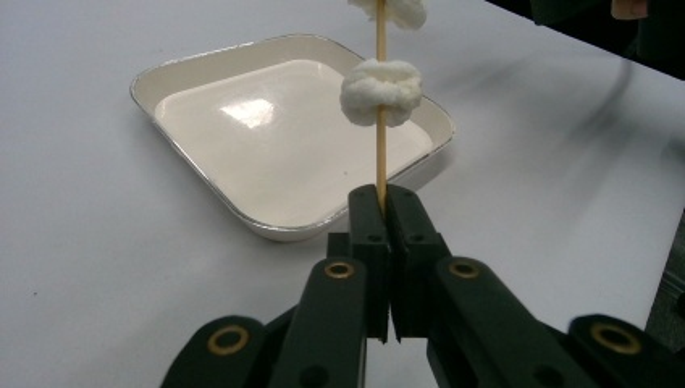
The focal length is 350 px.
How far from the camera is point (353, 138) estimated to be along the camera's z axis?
218 millimetres

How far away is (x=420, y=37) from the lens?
353mm

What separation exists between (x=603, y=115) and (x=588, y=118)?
21mm

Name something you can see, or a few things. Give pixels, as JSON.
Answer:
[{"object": "skewer", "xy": [382, 152]}]

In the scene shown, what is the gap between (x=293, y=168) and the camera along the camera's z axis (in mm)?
191

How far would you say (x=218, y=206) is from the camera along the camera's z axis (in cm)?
16.9

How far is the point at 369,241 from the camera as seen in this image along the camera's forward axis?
7.7 centimetres

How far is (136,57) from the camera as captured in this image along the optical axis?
24.6 centimetres

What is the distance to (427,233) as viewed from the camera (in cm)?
7.9

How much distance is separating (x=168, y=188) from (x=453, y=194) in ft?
0.496

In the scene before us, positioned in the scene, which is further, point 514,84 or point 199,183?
point 514,84

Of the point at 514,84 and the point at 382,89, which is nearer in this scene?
the point at 382,89

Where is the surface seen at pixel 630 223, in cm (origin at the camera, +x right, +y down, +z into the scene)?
(17.1, 1.8, 20.7)

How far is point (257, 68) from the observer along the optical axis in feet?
0.833

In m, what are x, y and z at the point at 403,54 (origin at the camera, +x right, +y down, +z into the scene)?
(0.055, -0.128, 0.321)

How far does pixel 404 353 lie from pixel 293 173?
103mm

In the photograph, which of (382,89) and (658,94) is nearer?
(382,89)

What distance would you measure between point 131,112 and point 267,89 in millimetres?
84
